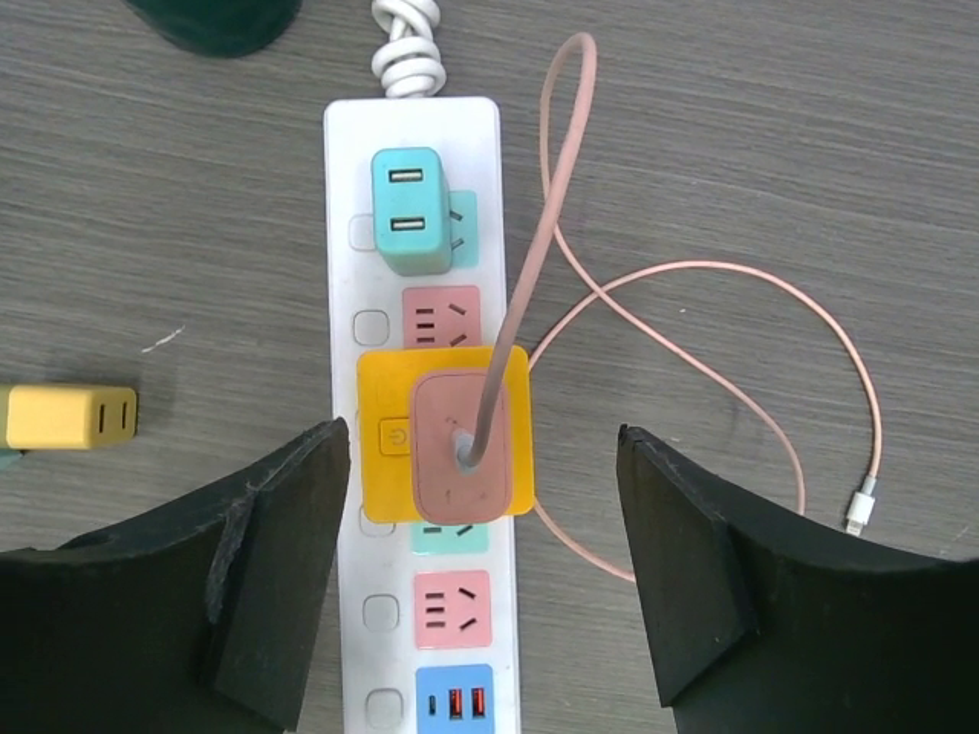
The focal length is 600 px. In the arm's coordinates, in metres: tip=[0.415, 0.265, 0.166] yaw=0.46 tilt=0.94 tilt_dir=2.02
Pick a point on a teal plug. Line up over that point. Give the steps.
Teal plug: at (413, 240)
Going straight down, the gripper lands at: (480, 438)
Gap right in the picture ≈ -0.024 m
Gap up in the picture ≈ 0.068 m
Picture right, in the arm's axes = (cos(yaw), sin(yaw)) = (cos(0.46), sin(0.46)) = (0.896, 0.444)
Picture up, in the arm's axes = (-sin(yaw), cos(yaw)) = (-0.444, 0.896)
Move = gap right * picture right + gap up * picture up = -0.024 * (0.896, 0.444) + 0.068 * (-0.444, 0.896) = (-0.052, 0.050) m
Goal = tip + move = (0.415, 0.265) + (-0.052, 0.050) = (0.363, 0.315) m
Length of the move = sqrt((-0.052)^2 + 0.050^2) = 0.072 m
Lined up already (within 0.02 m)? 0.072 >= 0.02, so no
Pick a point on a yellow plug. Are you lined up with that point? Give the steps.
Yellow plug: at (42, 416)
Going straight down, the gripper lands at: (480, 438)
Gap right in the picture ≈ -0.181 m
Gap up in the picture ≈ 0.002 m
Picture right, in the arm's axes = (cos(yaw), sin(yaw)) = (cos(0.46), sin(0.46)) = (0.896, 0.444)
Picture up, in the arm's axes = (-sin(yaw), cos(yaw)) = (-0.444, 0.896)
Move = gap right * picture right + gap up * picture up = -0.181 * (0.896, 0.444) + 0.002 * (-0.444, 0.896) = (-0.163, -0.079) m
Goal = tip + move = (0.415, 0.265) + (-0.163, -0.079) = (0.252, 0.186) m
Length of the move = sqrt((-0.163)^2 + (-0.079)^2) = 0.181 m
Lined up (within 0.02 m)? 0.181 >= 0.02, so no
